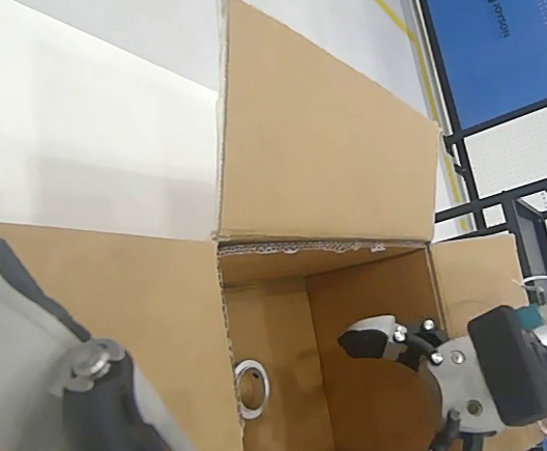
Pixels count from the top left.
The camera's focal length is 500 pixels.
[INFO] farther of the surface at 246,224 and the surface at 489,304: the surface at 489,304
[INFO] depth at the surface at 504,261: 54.1 centimeters
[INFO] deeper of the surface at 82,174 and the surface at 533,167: the surface at 533,167
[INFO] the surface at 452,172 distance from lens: 313.5 centimeters
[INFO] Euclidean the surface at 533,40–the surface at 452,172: 103.7 centimeters
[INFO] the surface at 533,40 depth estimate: 299.8 centimeters
